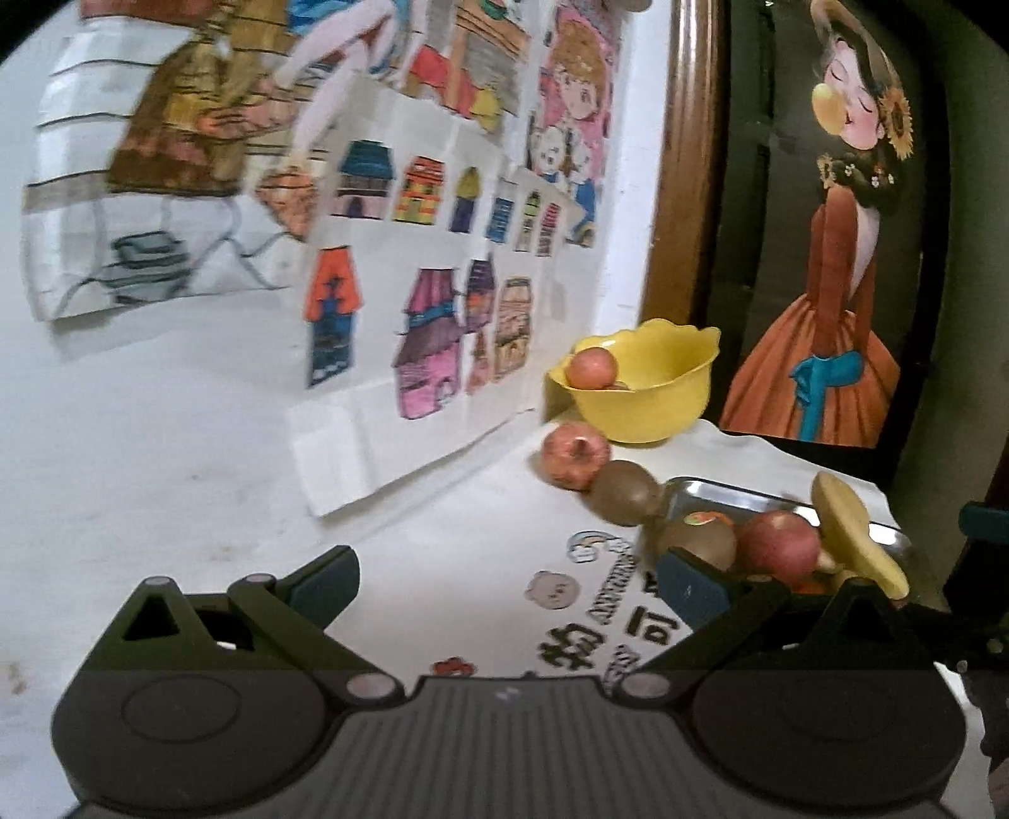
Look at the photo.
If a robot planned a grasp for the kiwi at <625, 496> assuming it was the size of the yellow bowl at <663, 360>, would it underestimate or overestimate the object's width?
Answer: Overestimate
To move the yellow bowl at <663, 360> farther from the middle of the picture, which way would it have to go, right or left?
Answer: Right
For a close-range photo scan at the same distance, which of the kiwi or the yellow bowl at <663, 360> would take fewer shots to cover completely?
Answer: The kiwi
